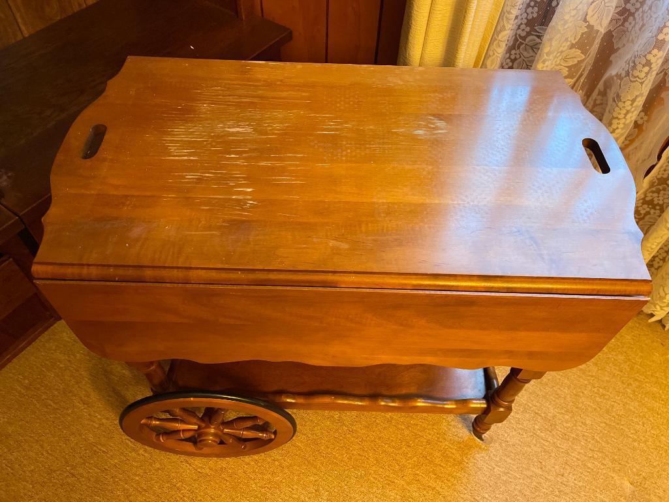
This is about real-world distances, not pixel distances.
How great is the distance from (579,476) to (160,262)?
108 cm

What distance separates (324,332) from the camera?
781 millimetres

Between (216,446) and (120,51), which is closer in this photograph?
(216,446)

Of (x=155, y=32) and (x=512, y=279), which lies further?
(x=155, y=32)

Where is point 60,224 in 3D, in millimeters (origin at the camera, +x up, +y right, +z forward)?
(38, -400, 741)

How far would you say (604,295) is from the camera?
0.72 meters

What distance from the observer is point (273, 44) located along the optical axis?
4.49 ft

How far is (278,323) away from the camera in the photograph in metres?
0.77

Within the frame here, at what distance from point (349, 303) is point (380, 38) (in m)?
0.99

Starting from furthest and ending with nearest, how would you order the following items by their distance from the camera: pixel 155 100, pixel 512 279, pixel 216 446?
pixel 216 446 → pixel 155 100 → pixel 512 279

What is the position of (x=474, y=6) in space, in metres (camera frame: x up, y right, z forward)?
(0.52, 0.30, 1.09)

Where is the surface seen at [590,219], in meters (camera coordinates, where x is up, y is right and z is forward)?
(0.05, 0.39, 0.77)

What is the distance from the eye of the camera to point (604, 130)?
895mm

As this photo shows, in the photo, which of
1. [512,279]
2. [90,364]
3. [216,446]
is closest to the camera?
[512,279]

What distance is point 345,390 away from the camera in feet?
3.59

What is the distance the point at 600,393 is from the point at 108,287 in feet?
4.00

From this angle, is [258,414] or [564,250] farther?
[258,414]

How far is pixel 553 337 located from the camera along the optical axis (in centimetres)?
78

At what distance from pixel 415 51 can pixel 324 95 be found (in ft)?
1.33

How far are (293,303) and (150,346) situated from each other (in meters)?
0.27

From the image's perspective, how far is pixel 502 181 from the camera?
82 cm

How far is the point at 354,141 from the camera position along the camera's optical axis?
0.88 m

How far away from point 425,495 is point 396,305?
2.13 ft
